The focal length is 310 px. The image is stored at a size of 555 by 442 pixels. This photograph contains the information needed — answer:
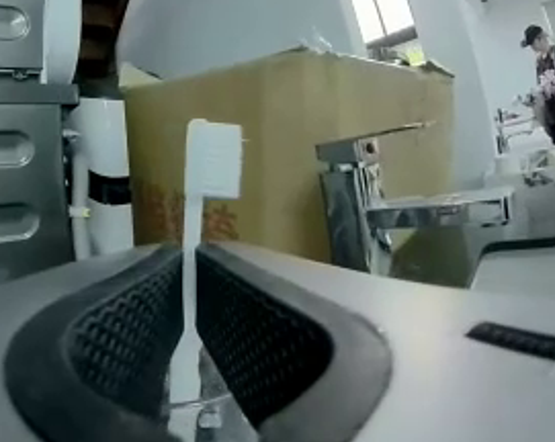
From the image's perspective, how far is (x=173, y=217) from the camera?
0.52 m

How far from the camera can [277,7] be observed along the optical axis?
921 millimetres

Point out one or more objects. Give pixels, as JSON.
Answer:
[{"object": "white toothbrush", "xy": [209, 164]}]

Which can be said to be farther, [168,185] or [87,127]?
[87,127]

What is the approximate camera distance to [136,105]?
1.709 ft

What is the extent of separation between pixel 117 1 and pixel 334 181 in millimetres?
1856

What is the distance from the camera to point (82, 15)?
4.093 ft

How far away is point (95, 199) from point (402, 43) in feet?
18.89

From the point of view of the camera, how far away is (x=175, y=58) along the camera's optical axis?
1379 mm

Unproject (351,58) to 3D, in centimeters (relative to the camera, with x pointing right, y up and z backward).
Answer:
(9.5, 18.0, -33.5)

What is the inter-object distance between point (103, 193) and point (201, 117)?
0.68m

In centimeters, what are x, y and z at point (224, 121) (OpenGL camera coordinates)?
(-6.6, 12.7, -38.9)

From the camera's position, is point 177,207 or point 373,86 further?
point 177,207

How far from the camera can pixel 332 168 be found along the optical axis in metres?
0.29

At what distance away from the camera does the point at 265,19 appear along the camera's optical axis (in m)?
0.97

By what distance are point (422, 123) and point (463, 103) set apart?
48.42 inches

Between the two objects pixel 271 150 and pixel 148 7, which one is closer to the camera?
pixel 271 150

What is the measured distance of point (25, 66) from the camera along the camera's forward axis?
27.6 centimetres
